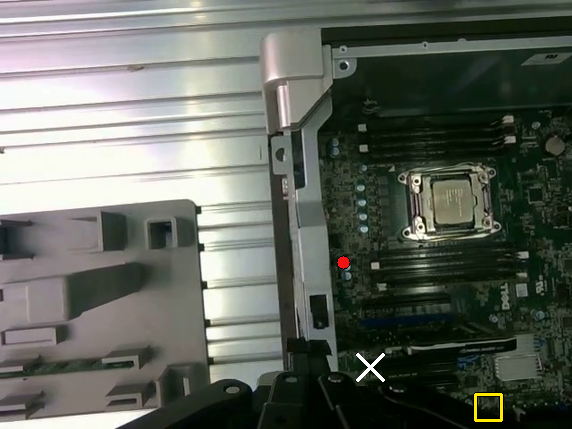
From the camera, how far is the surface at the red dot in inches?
14.0 in, roughly.

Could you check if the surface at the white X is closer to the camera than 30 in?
yes

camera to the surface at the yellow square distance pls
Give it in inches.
14.0 in.

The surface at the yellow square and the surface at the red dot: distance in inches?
My estimate is 8.2 in.

